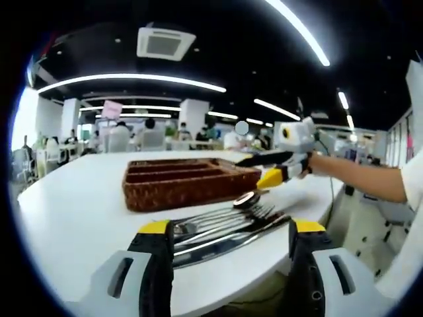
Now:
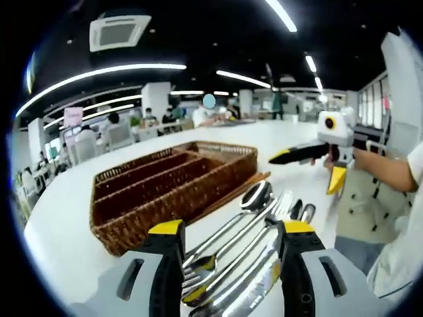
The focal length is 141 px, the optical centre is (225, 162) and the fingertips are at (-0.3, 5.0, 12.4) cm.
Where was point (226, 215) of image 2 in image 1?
[220, 206]
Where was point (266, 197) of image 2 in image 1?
[253, 202]
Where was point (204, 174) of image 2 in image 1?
[212, 175]
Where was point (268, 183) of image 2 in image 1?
[258, 192]
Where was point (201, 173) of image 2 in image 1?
[210, 175]
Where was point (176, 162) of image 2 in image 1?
[196, 167]
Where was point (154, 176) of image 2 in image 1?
[177, 171]
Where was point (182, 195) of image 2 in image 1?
[193, 184]
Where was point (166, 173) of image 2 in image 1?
[186, 171]
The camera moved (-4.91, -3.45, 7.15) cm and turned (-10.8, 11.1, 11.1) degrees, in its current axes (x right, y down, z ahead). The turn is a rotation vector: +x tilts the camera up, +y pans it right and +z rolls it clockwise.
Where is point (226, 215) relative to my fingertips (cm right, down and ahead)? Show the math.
In image 1: (220, 206)
Lens distortion: small
Without the rotation = (220, 206) rotated by (10.8, -11.1, -11.1) degrees = (199, 182)
Parallax in y = 182 - 215 = -33 px
Pixels from centre = 182 - 162 = 20 px
Depth = (focal length · move down - pixels from centre · move ahead) / parallax = (141 · (-3.45) - 20 · 7.15) / (-33) = (-486.45 - 143) / (-33) = -629.45 / (-33) = 19.1 cm
Right of the camera ≈ 0.1 cm
Down from the camera ≈ 7.5 cm
Offset = (right, down, depth) - fingertips = (0.1, 7.5, 19.1) - (-0.3, 5.0, 12.4) = (0.4, 2.5, 6.7) cm
Between the fingers? no
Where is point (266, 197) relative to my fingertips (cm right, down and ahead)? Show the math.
In image 1: (253, 202)
Lens distortion: small
Without the rotation = (253, 202) rotated by (10.8, -11.1, -11.1) degrees = (229, 171)
Parallax in x = 229 - 266 = -37 px
Pixels from centre = 229 - 225 = 4 px
Depth = (focal length · move right - pixels from centre · move ahead) / parallax = (141 · (-4.91) - 4 · 7.15) / (-37) = (-692.31 - 28.6) / (-37) = -720.91 / (-37) = 19.5 cm
Right of the camera ≈ 6.1 cm
Down from the camera ≈ 5.0 cm
Offset = (right, down, depth) - fingertips = (6.1, 5.0, 19.5) - (-0.3, 5.0, 12.4) = (6.4, 0.0, 7.1) cm
Between the fingers? no
